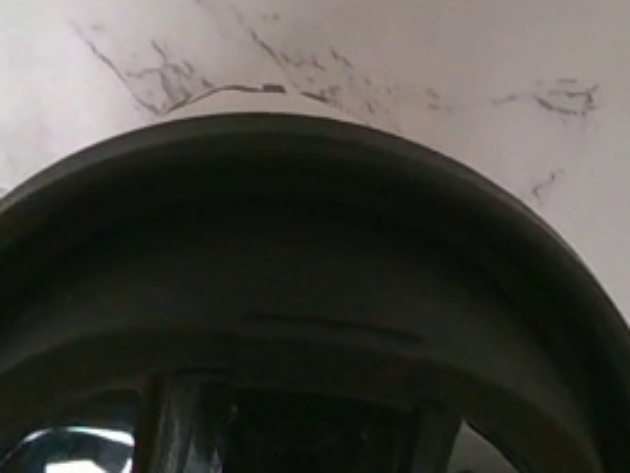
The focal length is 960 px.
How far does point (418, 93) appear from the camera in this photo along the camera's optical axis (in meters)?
0.203

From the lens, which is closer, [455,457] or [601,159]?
[455,457]

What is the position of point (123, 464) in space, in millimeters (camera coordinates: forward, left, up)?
(88, 17, -21)

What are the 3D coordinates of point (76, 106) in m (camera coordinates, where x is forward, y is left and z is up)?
(0.199, 0.050, 0.027)

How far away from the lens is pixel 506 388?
0.085 meters

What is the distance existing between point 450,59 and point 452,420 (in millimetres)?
129

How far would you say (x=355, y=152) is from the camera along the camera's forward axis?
9.2cm

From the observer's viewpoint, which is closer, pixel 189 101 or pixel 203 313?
pixel 203 313

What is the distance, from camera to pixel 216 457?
8.6cm

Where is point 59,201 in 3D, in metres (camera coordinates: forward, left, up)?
(0.092, 0.025, 0.003)

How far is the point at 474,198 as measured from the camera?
9.4 centimetres

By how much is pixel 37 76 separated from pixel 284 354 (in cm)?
13.7

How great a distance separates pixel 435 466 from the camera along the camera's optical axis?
0.087 metres

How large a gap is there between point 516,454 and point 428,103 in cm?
12.5

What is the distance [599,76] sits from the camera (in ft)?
0.669

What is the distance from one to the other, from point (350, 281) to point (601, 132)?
0.138 meters

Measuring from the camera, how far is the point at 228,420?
0.084 meters

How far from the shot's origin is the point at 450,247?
0.309ft

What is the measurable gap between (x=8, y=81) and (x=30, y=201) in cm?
11.3

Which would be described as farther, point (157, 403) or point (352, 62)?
point (352, 62)

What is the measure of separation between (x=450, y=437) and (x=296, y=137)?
0.031 metres
